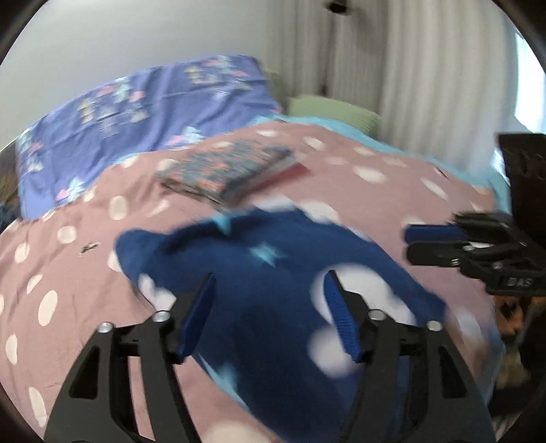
Input: Determine the distance from the dark blue fleece garment at column 273, row 273 to point column 283, row 282.
Output: Approximately 13 mm.
Input: Find the real distance, not the image one, between the bed at column 392, row 191 and point column 396, row 277.
Output: Approximately 278 mm.
Input: Tell me how far into the scene point column 431, row 257 sits, measured from the camera.
Output: Approximately 114 mm.
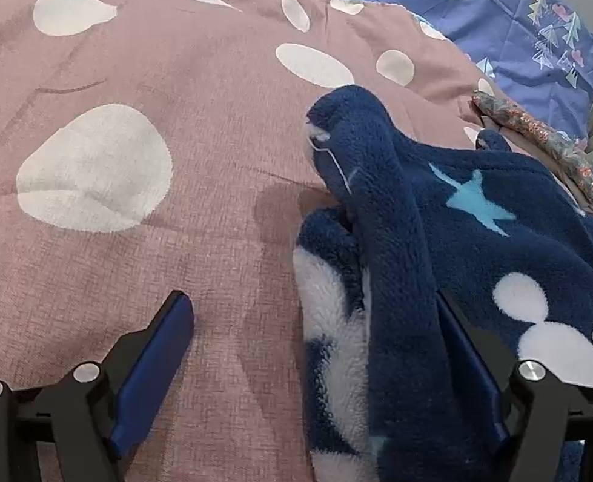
Input: Determine the distance from the pink spotted bedspread at column 86, row 182 to the navy fleece garment at column 473, row 291.
Output: Approximately 148 mm.
Input: Find the real distance, not the image one, between point column 236, row 72 and point column 268, row 233.
Output: Approximately 121 mm.
Input: Tell me how far into the scene the folded floral cloth at column 552, row 146 sits, measured from the camera.
Output: Approximately 415 mm.
